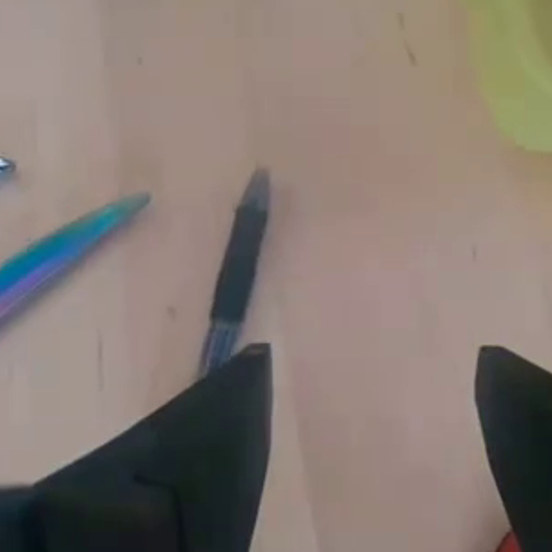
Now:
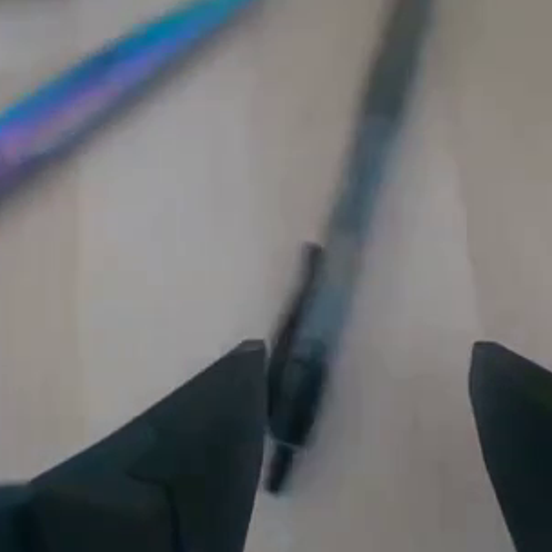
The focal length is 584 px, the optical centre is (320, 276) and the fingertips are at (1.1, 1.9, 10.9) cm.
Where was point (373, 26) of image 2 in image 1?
[225, 234]
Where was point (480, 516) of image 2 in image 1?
out of view
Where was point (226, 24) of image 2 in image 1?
[104, 238]
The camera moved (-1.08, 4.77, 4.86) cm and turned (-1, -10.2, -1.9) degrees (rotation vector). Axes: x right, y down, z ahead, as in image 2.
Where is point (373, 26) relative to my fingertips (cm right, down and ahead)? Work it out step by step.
Same point in image 1: (225, 234)
Lens distortion: small
Without the rotation = (225, 234) rotated by (1, 10.2, 1.9) degrees = (331, 223)
Shift in y = 223 - 26 = 197 px
Pixels from centre = 223 - 276 = -53 px
Depth = (focal length × move down - pixels from centre × move ahead) / shift = (584 × 4.77 - (-53) × 4.86) / 197 = (2785.68 - (-257.58)) / 197 = 3043.26 / 197 = 15.4 cm
Right of the camera = (x - centre x) × depth / focal length = (373 - 320) × 15.4 / 584 = 1.4 cm
Down from the camera = (y - centre y) × depth / focal length = (26 - 276) × 15.4 / 584 = -6.6 cm
Offset = (right, down, depth) - fingertips = (1.4, -6.6, 15.4) - (1.1, 1.9, 10.9) = (0.3, -8.5, 4.5) cm
Between the fingers? no
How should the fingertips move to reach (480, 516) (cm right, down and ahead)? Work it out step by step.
Same point in image 1: out of view, so can't triangulate
Depth by eye ≈ 12.1 cm
Right of the camera = (x - centre x) × depth / focal length = (480 - 320) × 12.1 / 584 = 3.3 cm
Down from the camera = (y - centre y) × depth / focal length = (516 - 276) × 12.1 / 584 = 5.0 cm
Offset = (right, down, depth) - fingertips = (3.3, 5.0, 12.1) - (1.1, 1.9, 10.9) = (2.2, 3.1, 1.2) cm
Between the fingers? no
